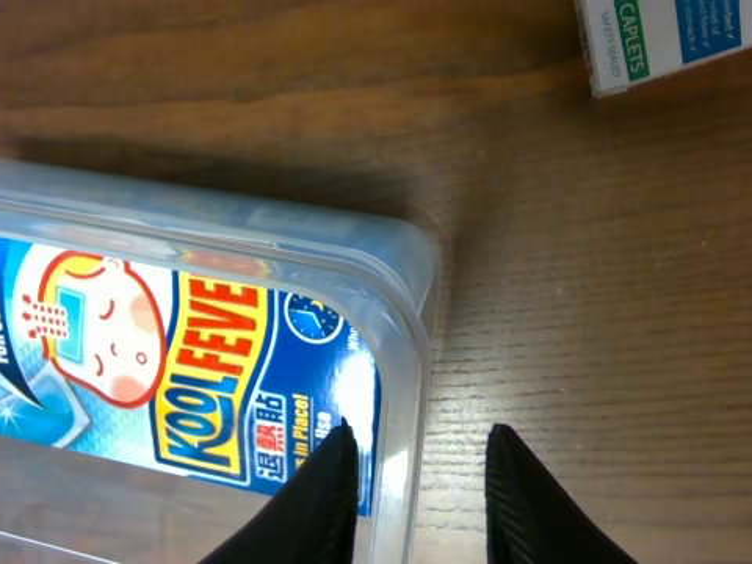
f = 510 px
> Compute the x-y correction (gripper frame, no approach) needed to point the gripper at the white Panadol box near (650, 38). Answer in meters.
Right 0.059 meters, up 0.074 meters.
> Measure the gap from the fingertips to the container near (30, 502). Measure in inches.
11.1 inches.
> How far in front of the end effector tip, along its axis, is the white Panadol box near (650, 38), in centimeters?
7.3 centimeters.
